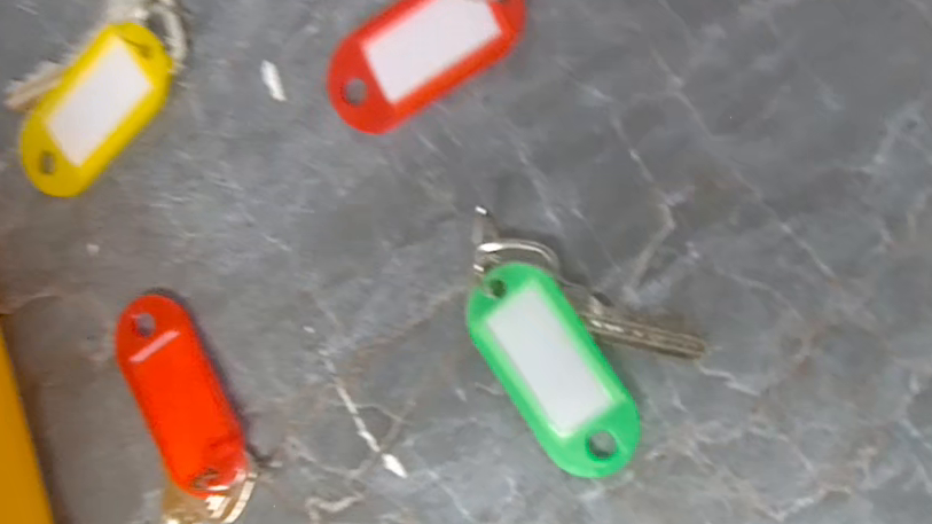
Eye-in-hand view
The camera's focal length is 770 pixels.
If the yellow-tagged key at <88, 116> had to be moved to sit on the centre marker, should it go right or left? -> Right.
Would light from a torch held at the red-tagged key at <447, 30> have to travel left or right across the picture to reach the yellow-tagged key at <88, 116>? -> Left.
